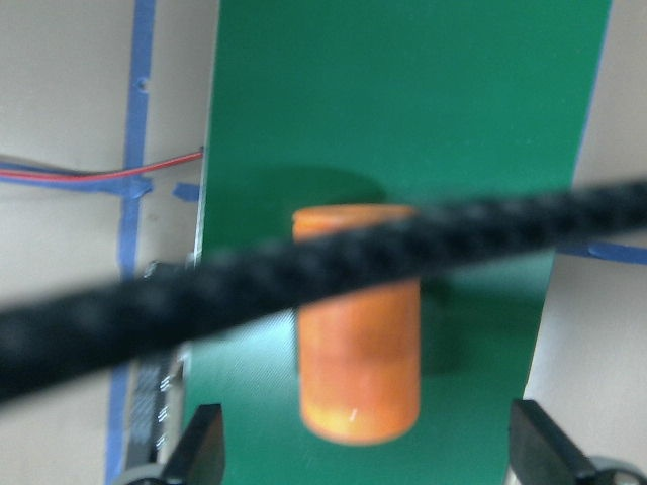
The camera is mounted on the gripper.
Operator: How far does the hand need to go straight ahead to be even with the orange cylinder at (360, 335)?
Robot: 0.9 cm
